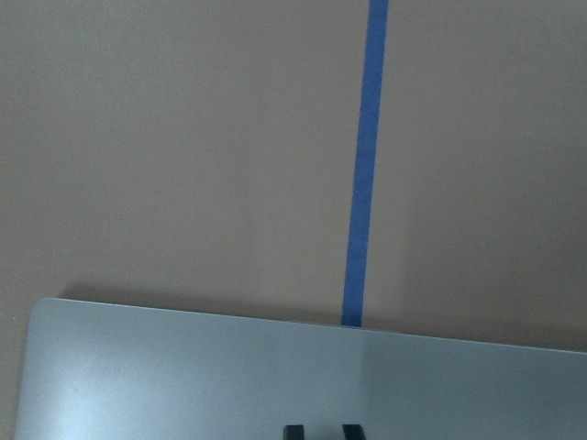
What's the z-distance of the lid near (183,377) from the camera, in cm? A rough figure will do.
20

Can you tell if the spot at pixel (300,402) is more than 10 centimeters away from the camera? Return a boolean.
true

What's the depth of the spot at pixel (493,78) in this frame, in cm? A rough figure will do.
22

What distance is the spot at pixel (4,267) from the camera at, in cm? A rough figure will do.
22

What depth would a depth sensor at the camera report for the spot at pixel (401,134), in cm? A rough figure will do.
22

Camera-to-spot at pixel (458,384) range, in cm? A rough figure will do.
20

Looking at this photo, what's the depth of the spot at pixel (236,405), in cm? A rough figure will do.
20

